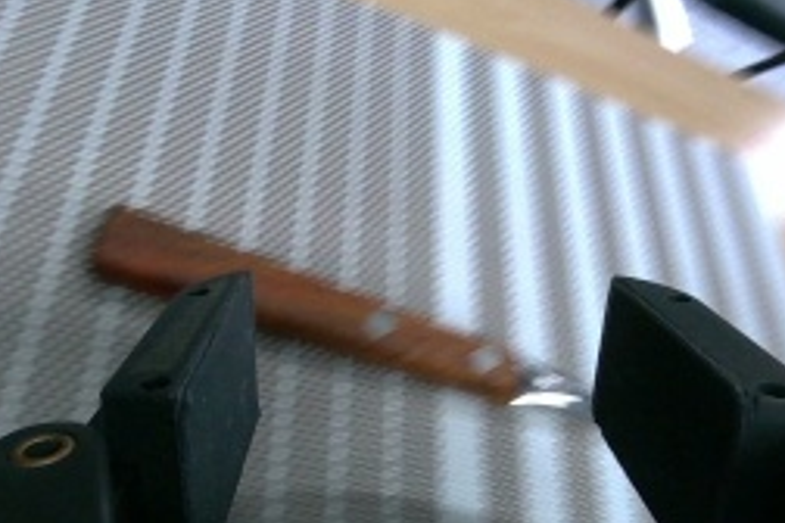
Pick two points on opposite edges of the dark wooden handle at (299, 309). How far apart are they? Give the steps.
Actual size ≈ 10.0 cm
Edge pixels: (99, 236), (518, 389)
Apparent size = √((518 − 99)² + (389 − 236)²) = 446 px
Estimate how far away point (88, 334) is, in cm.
13.5
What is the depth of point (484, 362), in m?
0.160
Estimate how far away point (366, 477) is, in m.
0.145
